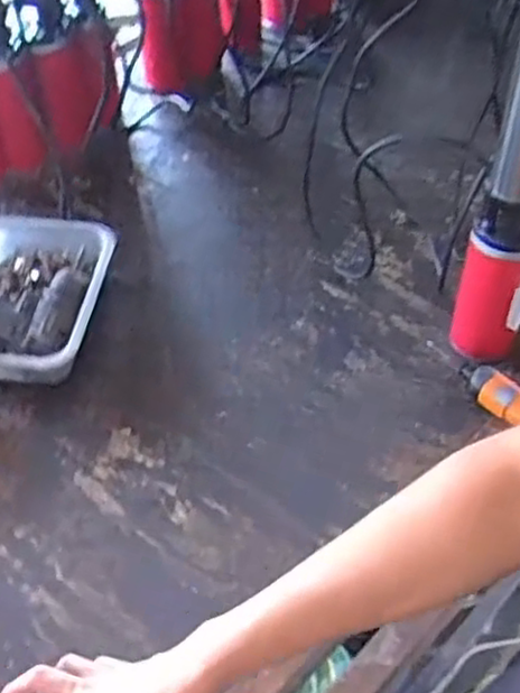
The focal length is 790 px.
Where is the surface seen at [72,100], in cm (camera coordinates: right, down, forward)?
(-29.3, -37.8, 130.1)

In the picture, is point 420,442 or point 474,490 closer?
point 474,490

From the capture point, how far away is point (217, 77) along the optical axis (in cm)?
146.4

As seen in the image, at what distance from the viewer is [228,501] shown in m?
0.833

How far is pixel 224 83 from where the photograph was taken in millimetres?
1462

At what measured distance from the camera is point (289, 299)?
108.4cm

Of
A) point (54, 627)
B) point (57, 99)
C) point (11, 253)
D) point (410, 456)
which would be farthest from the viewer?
point (57, 99)

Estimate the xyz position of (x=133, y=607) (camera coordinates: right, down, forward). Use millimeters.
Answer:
(-125, 257, 757)

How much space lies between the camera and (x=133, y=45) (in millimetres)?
1351

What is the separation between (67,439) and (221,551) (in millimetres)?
235

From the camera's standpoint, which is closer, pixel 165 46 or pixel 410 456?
pixel 410 456

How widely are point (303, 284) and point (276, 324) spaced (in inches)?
3.88

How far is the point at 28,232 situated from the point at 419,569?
2.634 feet

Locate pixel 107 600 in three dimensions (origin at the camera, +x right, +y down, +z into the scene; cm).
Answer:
(-15.1, 25.1, 75.9)

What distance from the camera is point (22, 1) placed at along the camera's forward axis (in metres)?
1.153

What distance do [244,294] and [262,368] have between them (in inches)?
5.49

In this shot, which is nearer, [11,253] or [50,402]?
[50,402]

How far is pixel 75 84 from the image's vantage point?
1.280 metres

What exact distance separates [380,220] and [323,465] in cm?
49.9

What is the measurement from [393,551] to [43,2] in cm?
98.0

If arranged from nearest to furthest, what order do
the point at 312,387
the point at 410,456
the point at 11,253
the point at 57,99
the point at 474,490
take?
the point at 474,490 → the point at 410,456 → the point at 312,387 → the point at 11,253 → the point at 57,99

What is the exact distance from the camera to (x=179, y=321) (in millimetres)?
1016

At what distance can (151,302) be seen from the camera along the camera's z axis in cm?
102.9
